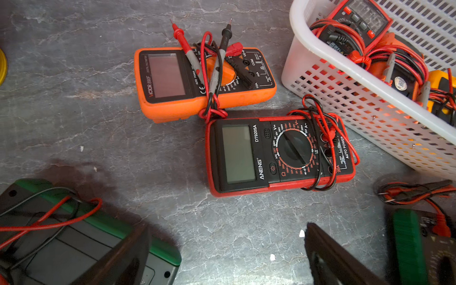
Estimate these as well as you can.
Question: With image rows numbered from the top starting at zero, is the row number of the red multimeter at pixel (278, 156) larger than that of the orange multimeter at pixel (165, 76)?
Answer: Yes

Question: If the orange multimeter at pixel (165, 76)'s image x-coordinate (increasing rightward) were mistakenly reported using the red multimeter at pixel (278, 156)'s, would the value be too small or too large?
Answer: Too large

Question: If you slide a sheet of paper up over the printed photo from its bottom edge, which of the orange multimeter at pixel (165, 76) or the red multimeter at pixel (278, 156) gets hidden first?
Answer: The red multimeter

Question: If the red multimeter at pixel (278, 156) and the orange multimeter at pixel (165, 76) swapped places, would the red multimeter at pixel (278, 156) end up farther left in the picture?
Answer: Yes

